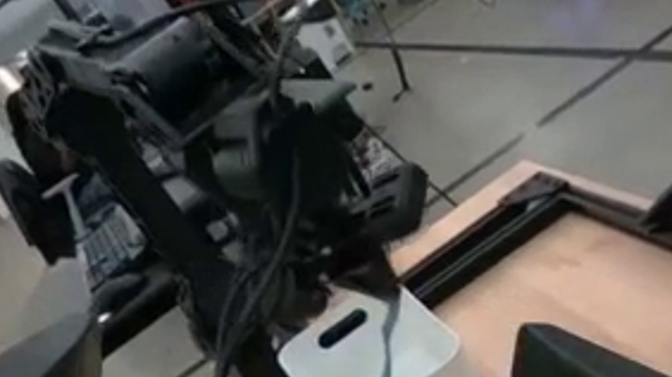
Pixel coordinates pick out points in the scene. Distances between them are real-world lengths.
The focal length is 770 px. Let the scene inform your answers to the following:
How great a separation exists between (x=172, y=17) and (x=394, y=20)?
5348 millimetres

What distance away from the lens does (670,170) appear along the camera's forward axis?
2471 millimetres

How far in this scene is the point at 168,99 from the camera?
489mm

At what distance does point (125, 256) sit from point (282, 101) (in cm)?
91.9

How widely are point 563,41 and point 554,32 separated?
20.4cm

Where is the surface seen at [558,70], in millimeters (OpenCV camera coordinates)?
(978, -523, 3633)

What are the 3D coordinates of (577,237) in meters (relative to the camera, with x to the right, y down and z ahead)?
(0.236, 0.049, 0.801)

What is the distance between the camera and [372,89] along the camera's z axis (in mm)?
5035

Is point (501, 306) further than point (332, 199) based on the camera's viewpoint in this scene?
Yes

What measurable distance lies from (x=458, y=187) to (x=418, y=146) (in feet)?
2.16

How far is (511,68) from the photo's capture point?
3998mm

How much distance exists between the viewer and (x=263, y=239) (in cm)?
54.1

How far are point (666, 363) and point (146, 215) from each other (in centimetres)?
45.7

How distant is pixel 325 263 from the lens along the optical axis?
0.52 m

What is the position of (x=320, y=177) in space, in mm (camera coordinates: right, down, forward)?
(-11, -6, 477)

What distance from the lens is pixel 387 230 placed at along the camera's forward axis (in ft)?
1.73

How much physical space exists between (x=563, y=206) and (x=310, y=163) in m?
0.46

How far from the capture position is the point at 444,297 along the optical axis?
84.1 centimetres

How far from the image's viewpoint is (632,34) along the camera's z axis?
3.51m

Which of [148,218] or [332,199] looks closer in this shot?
[332,199]
